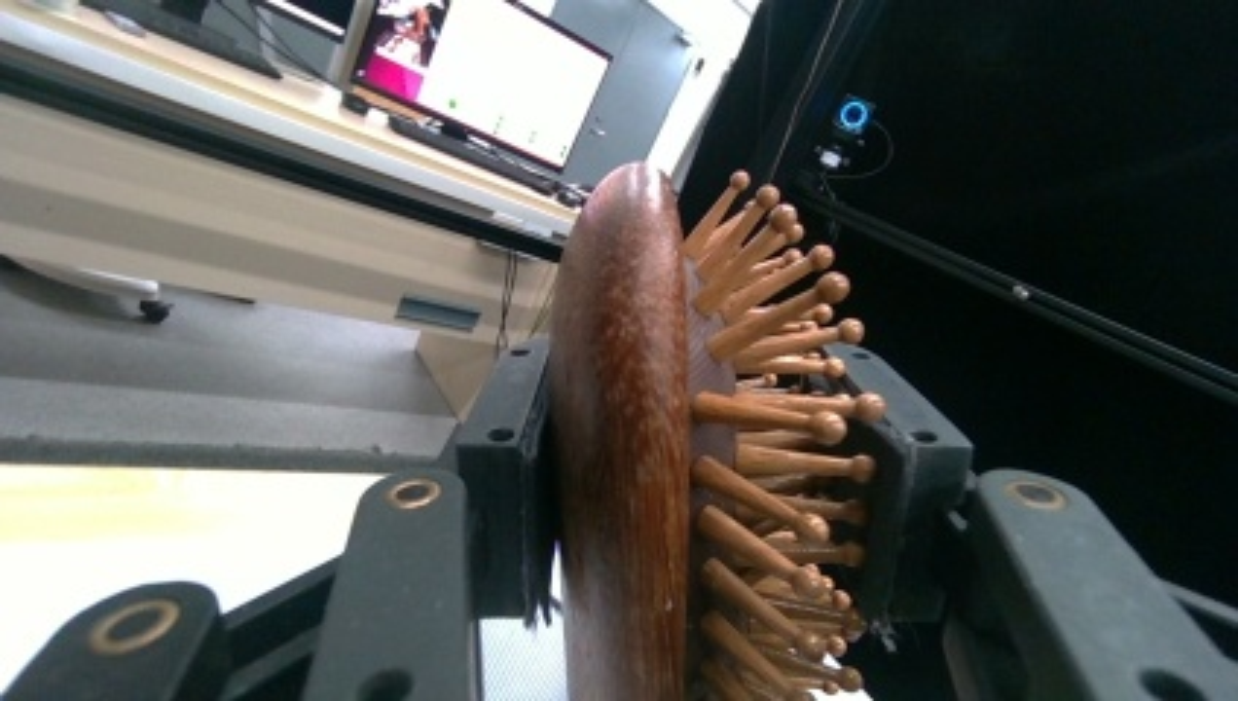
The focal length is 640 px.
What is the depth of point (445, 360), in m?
2.072
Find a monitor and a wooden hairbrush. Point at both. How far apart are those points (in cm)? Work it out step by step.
Monitor: pixel (471, 65), depth ≈ 164.4 cm
Wooden hairbrush: pixel (740, 582), depth ≈ 8.4 cm
Difference across the image ≈ 87.2 cm
Depth difference = 164.4 - 8.4 = 156.0 cm
Total distance = √(difference across the image² + depth difference²) = √(87.2² + 156.0²) = 178.7 cm
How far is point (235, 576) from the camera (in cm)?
37.5
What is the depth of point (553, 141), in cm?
183.2
